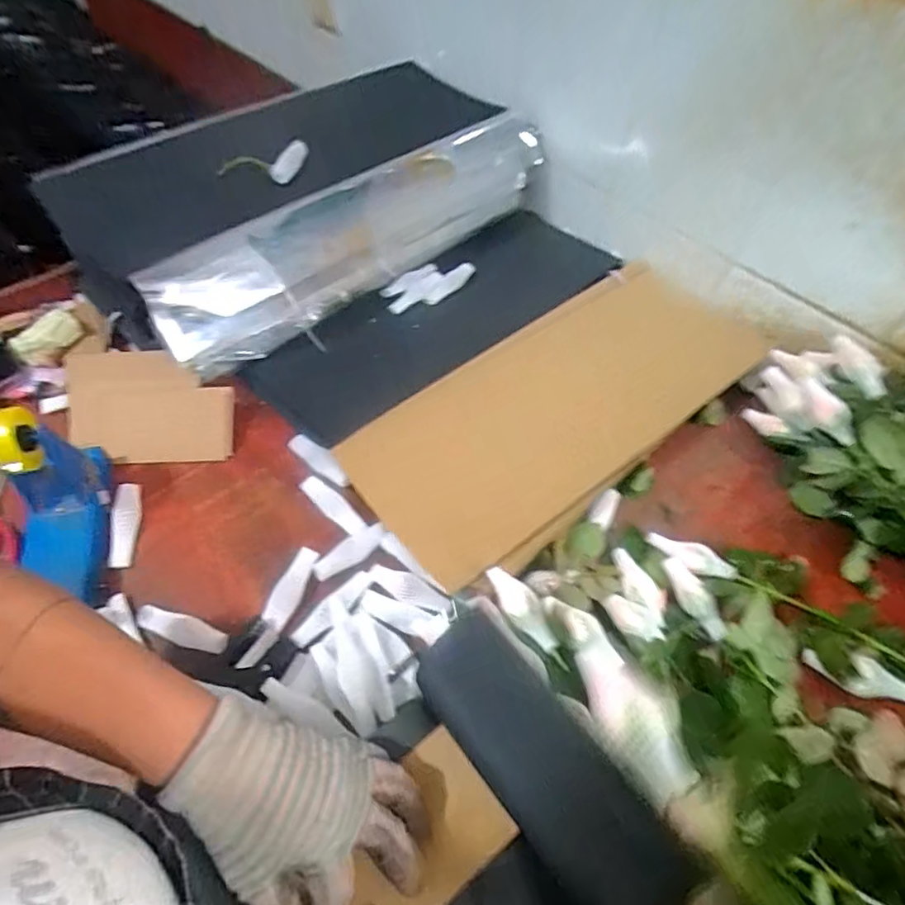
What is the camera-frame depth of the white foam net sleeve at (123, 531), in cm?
56.8
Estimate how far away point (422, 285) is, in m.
0.777
